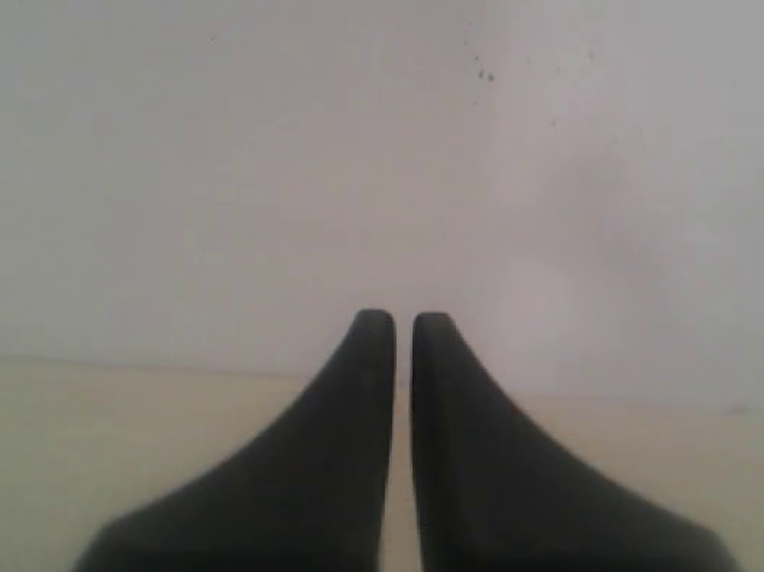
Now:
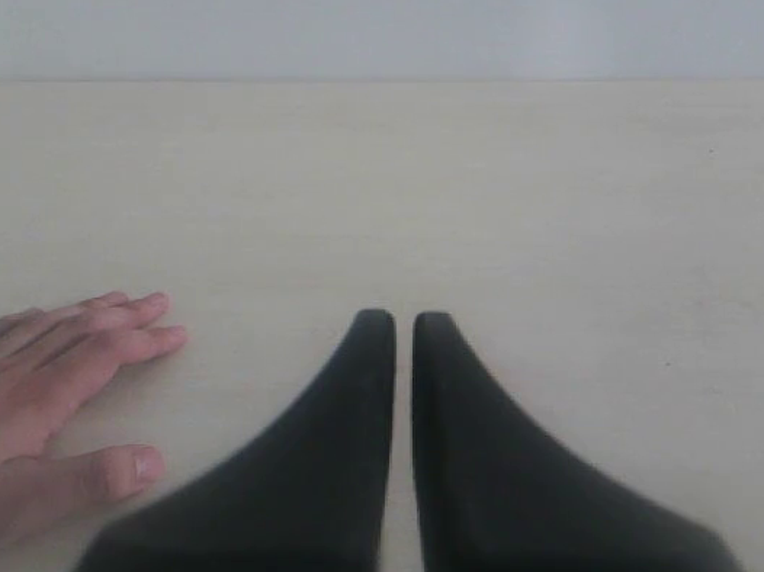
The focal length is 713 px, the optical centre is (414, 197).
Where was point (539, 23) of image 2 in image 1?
[493, 342]
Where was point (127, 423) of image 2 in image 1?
out of view
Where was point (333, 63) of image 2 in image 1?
[298, 362]
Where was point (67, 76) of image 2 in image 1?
[39, 355]
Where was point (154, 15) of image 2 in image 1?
[138, 306]
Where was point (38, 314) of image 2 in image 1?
out of view
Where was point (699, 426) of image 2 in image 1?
out of view
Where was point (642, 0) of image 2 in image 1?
[585, 331]
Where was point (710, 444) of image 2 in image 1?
out of view
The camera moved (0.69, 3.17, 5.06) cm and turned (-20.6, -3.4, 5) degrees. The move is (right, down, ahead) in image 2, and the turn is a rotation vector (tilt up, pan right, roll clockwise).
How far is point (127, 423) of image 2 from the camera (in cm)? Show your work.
Same point in image 1: out of view, so can't triangulate
Depth by eye: about 34.0 cm
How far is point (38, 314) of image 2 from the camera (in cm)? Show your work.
Same point in image 1: out of view, so can't triangulate
Depth by eye: about 35.9 cm
